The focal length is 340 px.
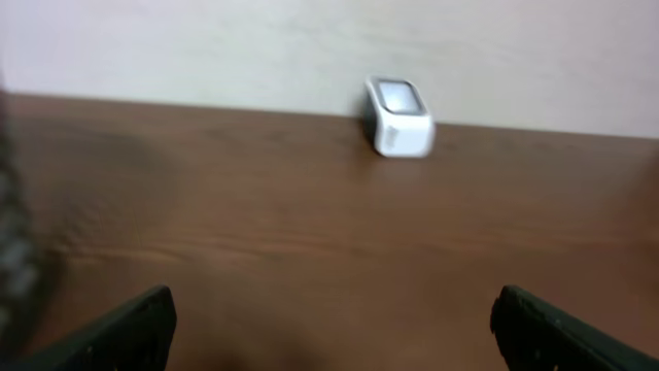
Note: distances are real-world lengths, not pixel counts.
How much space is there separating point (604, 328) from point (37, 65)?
0.758 m

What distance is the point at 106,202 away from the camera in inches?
13.30

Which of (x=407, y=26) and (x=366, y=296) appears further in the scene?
(x=407, y=26)

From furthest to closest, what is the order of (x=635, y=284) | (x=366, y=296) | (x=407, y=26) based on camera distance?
1. (x=407, y=26)
2. (x=635, y=284)
3. (x=366, y=296)

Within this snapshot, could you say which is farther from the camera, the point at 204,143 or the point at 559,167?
the point at 559,167

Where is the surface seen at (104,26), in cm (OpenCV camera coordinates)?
(-31.7, -22.3, 46.1)

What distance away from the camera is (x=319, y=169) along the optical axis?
451 mm

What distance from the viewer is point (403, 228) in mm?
378

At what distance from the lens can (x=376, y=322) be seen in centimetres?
27.4

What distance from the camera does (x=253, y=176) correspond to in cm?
41.4

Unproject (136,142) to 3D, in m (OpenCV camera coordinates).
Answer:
(-0.256, -0.057, 0.435)

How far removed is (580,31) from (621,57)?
13.9 centimetres

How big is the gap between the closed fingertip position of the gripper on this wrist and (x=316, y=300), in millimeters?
198

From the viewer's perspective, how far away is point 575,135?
746 millimetres

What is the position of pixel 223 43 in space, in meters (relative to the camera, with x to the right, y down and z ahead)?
(-0.163, -0.216, 0.504)

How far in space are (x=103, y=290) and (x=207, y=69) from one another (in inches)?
14.63

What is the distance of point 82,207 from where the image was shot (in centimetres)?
32.6

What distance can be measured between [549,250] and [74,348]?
0.445 metres

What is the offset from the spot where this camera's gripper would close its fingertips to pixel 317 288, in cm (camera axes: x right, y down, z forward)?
(-1.1, 5.5, 19.7)

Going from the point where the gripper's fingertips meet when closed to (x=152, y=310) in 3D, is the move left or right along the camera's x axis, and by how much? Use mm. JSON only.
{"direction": "left", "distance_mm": 46}

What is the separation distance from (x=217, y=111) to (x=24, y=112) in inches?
9.97

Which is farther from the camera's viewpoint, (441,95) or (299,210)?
(441,95)

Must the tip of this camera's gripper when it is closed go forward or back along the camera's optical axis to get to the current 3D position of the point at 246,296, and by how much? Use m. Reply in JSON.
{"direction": "forward", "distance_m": 0.179}

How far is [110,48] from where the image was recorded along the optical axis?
0.477 metres

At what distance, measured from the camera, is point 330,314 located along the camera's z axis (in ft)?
0.896

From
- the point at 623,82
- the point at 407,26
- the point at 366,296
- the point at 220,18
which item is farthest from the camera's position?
the point at 623,82

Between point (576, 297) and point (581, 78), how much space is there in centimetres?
55.5
